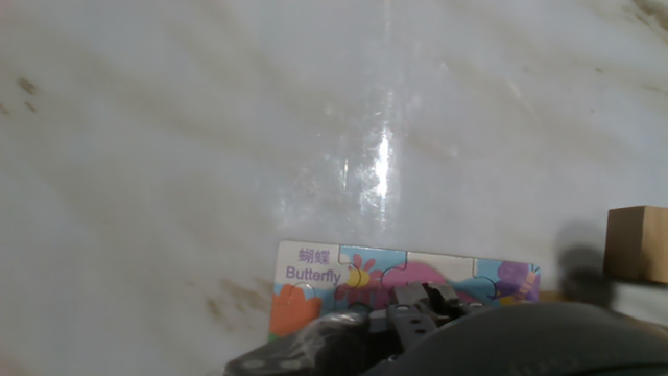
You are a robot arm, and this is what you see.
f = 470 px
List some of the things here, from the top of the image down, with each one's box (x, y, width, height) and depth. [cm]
wooden block: [604, 206, 64, 77]; 19.3 cm
colorful butterfly jigsaw puzzle: [269, 241, 271, 97]; 21.9 cm

